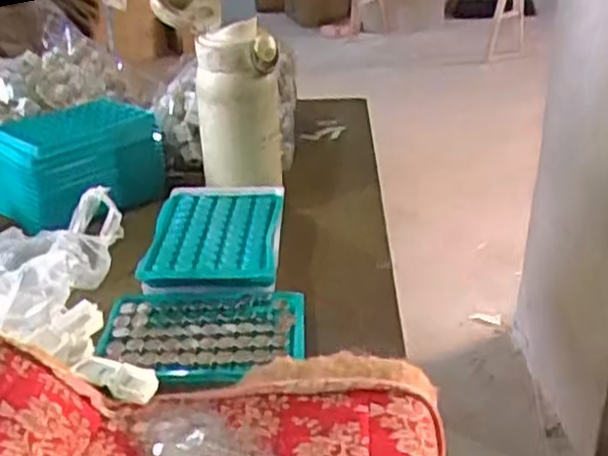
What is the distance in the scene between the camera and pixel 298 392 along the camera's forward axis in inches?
17.50

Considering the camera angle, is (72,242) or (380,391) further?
(72,242)

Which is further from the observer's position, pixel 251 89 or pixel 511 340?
pixel 511 340

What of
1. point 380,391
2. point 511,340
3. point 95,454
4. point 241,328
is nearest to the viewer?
point 95,454

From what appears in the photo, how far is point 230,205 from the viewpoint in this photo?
2.076 feet

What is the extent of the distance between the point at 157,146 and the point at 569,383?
85.2cm

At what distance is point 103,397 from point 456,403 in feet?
3.647

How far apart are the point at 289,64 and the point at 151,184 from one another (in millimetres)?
245

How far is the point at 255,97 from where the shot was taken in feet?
2.098

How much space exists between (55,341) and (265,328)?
0.435ft

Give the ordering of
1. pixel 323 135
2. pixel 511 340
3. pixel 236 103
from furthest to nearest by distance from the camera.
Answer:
pixel 511 340 → pixel 323 135 → pixel 236 103

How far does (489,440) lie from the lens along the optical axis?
1398 millimetres

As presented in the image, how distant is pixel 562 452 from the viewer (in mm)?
1358

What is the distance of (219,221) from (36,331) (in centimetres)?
18.1

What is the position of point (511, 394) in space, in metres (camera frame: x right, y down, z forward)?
(0.388, 0.313, 1.482)

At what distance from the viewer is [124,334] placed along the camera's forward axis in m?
0.513

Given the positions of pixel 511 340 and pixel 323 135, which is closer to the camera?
pixel 323 135

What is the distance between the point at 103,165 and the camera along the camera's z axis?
67.1cm

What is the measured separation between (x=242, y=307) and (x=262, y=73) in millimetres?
206

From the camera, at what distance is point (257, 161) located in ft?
2.206

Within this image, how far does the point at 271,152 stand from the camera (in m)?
0.673

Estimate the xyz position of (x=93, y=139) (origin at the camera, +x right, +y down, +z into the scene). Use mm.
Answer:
(-182, -77, 675)

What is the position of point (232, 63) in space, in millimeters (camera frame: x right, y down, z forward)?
(-58, -134, 635)
